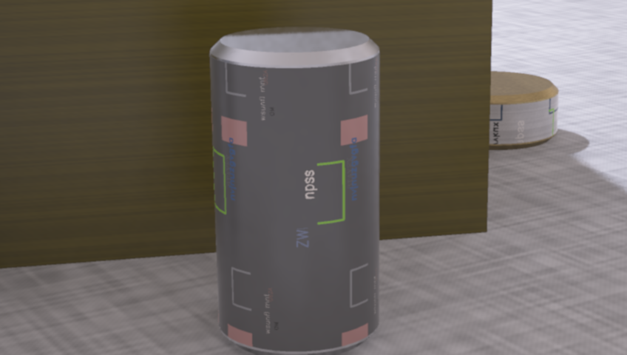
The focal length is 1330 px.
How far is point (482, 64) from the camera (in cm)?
64.7
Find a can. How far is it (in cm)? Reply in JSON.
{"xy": [296, 188], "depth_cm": 49.8}
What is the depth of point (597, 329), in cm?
54.7
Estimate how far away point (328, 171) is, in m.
0.498
